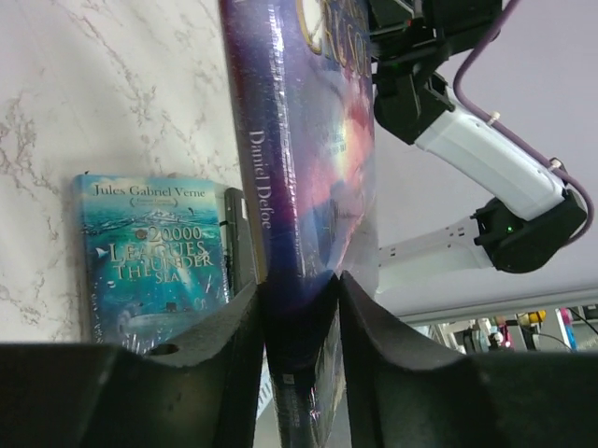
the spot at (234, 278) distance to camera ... 49.0 cm
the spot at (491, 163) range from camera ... 39.7 cm
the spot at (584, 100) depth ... 65.5 cm
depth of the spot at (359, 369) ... 8.5 cm
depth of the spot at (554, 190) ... 40.7 cm
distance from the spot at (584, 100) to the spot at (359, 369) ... 79.8 cm
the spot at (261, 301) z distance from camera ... 11.6 cm
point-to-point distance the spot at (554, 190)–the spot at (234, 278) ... 39.9 cm
